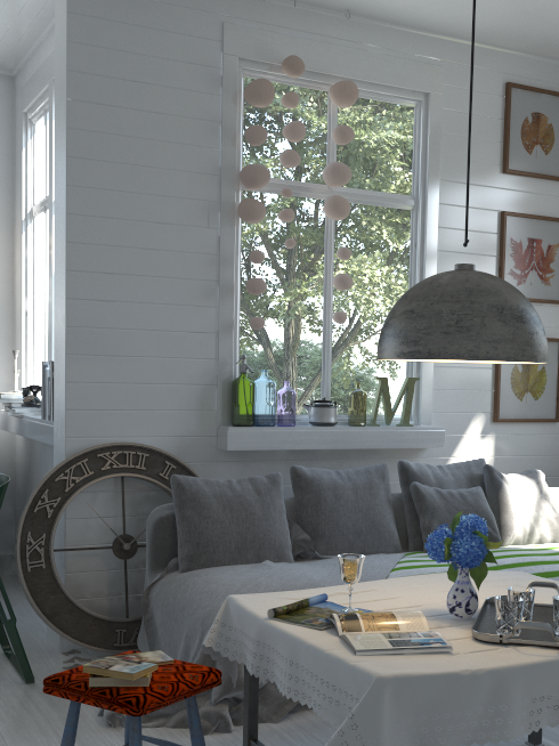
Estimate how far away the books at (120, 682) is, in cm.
316.6
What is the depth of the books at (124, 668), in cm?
316.7
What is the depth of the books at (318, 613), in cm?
342.4
